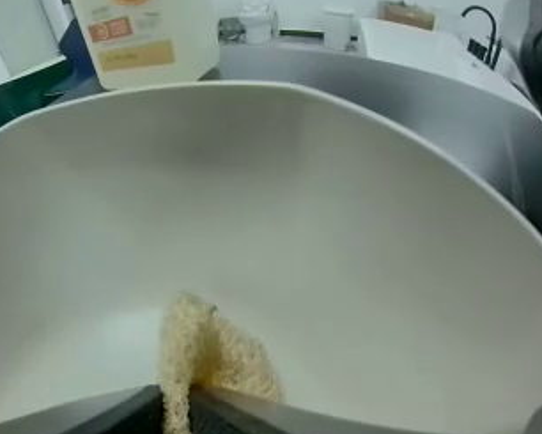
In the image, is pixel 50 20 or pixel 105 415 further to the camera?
pixel 50 20

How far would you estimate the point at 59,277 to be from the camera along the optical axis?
0.111 metres

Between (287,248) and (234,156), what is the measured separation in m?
0.048

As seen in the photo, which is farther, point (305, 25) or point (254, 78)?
point (305, 25)

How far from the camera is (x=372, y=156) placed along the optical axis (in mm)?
105

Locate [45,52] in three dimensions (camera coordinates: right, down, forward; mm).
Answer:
(-2177, -1922, 1990)

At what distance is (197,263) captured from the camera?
5.29 inches

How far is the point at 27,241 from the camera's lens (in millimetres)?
99

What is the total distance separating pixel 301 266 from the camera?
0.126m

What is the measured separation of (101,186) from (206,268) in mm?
69

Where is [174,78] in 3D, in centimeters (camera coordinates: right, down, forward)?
(-6.6, -10.9, 18.9)

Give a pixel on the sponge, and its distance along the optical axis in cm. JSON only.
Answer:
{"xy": [222, 351], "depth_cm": 11.7}

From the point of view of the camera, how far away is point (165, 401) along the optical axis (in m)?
0.085

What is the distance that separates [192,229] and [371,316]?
9.2 cm

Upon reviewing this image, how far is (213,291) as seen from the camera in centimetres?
13.4

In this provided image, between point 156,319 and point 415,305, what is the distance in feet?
0.395

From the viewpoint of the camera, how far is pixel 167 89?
0.339ft

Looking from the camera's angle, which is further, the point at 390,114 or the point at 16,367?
the point at 390,114
